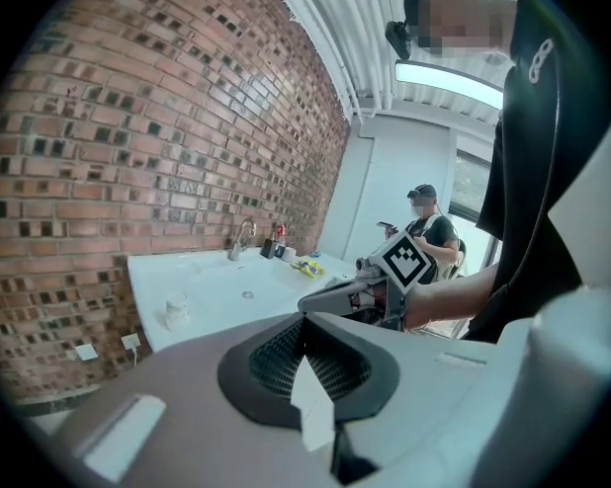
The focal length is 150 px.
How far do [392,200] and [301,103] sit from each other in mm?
1385

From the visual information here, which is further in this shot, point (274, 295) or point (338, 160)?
point (338, 160)

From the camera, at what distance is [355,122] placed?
1.674 metres

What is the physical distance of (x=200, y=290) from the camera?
483 mm

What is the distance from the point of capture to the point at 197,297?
443mm

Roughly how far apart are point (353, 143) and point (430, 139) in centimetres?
100.9

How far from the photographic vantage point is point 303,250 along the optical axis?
67.32 inches

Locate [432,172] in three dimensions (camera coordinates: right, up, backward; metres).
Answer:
(1.493, 0.837, -1.336)

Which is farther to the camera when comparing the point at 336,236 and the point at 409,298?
the point at 336,236

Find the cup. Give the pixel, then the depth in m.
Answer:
(176, 310), 0.343 m

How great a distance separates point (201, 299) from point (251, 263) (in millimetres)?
418

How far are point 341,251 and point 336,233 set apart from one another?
0.239 metres

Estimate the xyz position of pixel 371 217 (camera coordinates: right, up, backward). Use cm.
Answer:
(79.2, 31.4, -169.9)

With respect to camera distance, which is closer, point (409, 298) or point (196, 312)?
point (409, 298)

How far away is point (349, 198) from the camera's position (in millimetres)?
1809

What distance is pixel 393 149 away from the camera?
1.509 metres

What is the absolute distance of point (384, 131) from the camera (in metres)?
1.529

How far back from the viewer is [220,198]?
25.88 inches
